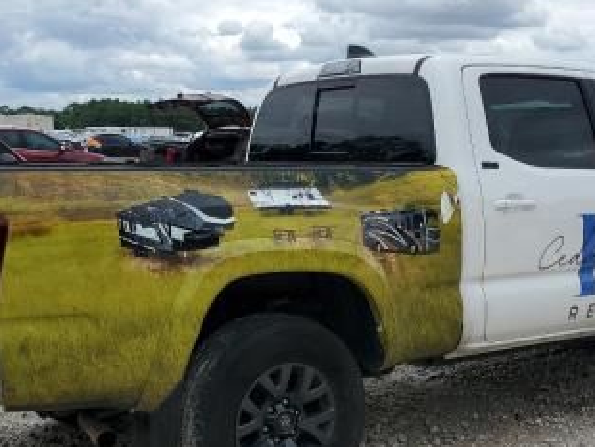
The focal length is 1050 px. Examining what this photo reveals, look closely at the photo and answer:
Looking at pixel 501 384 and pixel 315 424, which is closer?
pixel 315 424

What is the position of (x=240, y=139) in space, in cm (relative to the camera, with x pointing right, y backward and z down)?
(-34, -639, -51)

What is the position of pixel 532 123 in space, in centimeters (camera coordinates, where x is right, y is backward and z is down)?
(111, -499, -47)

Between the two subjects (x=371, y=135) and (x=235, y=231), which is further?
(x=371, y=135)

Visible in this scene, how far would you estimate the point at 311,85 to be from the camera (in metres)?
5.48

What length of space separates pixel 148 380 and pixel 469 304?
5.08 ft

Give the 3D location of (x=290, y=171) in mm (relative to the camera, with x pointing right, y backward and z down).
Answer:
(-25, -4002, -195)

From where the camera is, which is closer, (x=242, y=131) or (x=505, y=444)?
(x=505, y=444)

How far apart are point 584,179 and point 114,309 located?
2.54 meters

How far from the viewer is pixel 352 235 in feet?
13.6

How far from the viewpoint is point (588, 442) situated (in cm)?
522

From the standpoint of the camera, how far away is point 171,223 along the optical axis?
3671mm

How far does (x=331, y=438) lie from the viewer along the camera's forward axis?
417cm

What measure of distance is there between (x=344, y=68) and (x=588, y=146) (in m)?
1.27

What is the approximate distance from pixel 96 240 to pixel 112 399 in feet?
1.89

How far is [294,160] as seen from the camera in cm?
551

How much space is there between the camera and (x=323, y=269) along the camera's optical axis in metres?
4.05

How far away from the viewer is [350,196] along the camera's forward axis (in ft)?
13.6

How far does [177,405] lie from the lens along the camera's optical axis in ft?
12.4

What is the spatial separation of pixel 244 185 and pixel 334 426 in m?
1.06

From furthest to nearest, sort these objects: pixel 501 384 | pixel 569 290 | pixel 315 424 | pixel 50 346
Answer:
pixel 501 384, pixel 569 290, pixel 315 424, pixel 50 346

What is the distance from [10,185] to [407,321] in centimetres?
177

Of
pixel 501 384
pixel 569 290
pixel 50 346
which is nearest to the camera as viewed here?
pixel 50 346
